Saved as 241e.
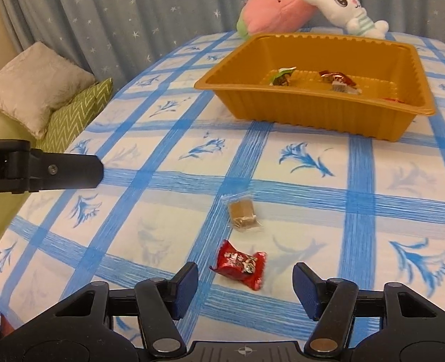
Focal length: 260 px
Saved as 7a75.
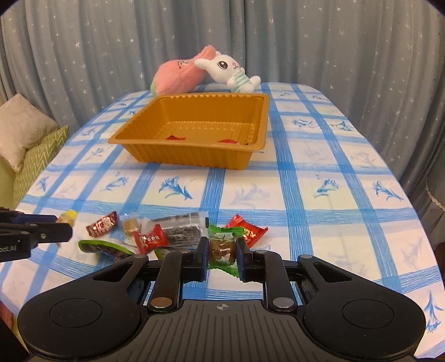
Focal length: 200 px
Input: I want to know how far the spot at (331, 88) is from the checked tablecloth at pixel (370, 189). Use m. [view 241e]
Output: roughly 0.195 m
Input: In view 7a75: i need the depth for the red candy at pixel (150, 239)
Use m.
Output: roughly 0.214 m
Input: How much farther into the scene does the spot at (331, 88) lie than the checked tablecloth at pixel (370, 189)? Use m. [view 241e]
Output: roughly 0.131 m
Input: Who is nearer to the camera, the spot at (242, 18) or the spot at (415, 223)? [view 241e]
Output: the spot at (415, 223)
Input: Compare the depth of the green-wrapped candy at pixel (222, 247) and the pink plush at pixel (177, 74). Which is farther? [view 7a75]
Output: the pink plush
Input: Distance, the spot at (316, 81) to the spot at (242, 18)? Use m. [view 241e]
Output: roughly 0.291 m
